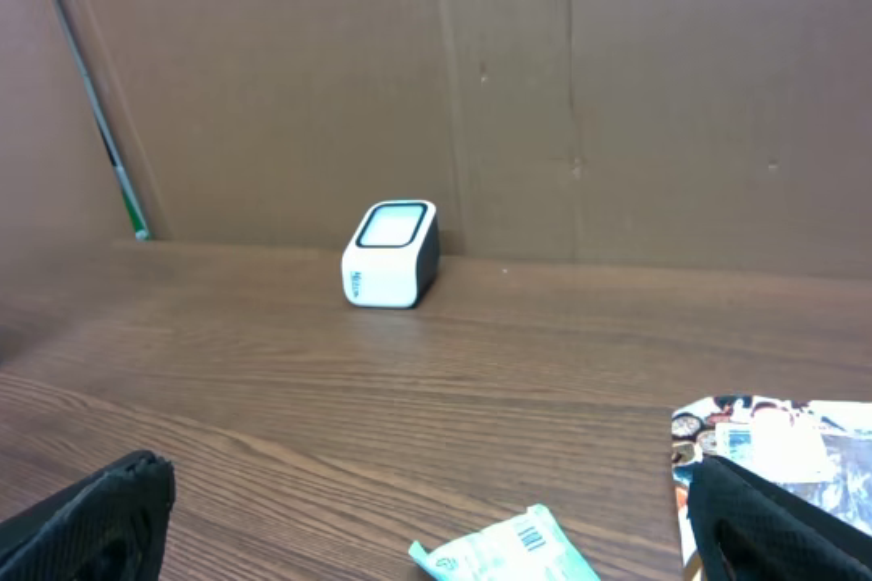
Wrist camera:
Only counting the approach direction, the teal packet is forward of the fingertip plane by 12 centimetres.
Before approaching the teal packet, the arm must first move 4 centimetres right and 16 centimetres down.
